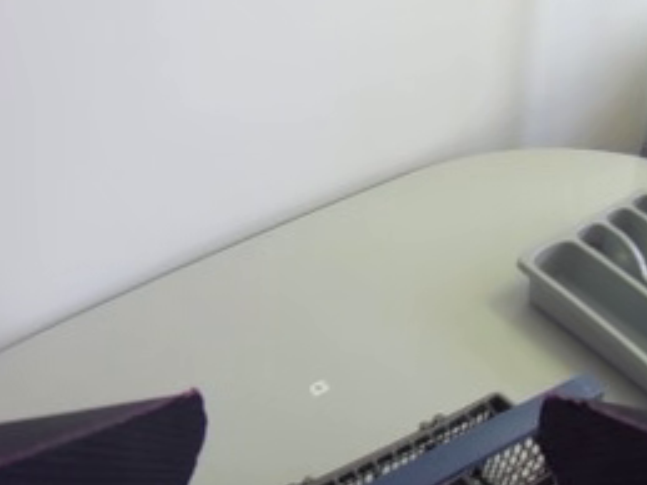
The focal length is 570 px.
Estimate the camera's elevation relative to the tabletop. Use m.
0.443
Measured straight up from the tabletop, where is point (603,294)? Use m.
0.021
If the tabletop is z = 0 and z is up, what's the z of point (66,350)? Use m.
0.000
